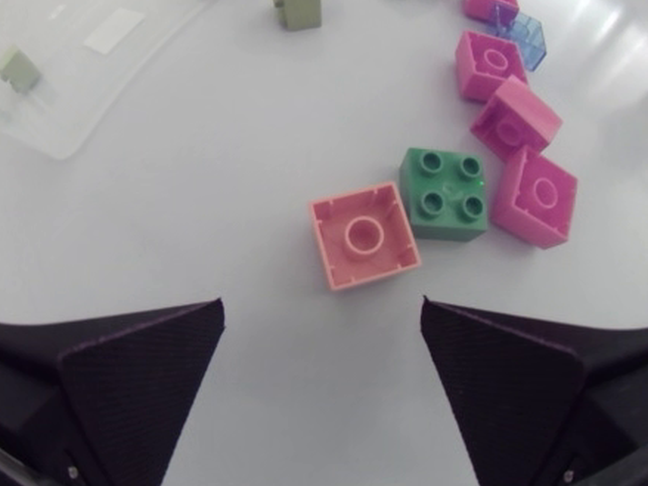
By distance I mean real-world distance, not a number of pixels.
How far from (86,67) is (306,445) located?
250 mm

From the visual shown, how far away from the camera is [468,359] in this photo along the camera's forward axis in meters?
0.078

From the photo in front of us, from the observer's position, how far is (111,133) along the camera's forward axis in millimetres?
146

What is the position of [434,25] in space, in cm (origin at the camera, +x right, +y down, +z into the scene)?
(6.6, -12.6, 15.9)

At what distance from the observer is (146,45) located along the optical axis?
0.159 metres

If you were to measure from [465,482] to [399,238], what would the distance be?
0.115 m

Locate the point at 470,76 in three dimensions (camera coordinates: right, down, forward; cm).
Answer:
(6.7, -7.5, 12.8)

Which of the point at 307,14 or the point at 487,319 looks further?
the point at 307,14

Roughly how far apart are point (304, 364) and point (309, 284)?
3.2 cm

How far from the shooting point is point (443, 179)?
0.119 m

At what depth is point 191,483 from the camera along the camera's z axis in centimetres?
11.2

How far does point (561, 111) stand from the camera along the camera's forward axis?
0.482ft

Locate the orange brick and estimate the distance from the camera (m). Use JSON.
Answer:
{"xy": [365, 234], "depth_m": 0.123}

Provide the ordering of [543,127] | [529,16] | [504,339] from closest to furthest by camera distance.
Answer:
[504,339] → [543,127] → [529,16]

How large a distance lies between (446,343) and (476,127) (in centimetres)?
10.4

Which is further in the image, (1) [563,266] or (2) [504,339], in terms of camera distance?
(1) [563,266]

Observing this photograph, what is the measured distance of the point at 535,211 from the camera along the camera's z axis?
0.388 ft

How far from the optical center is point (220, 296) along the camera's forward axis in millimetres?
130
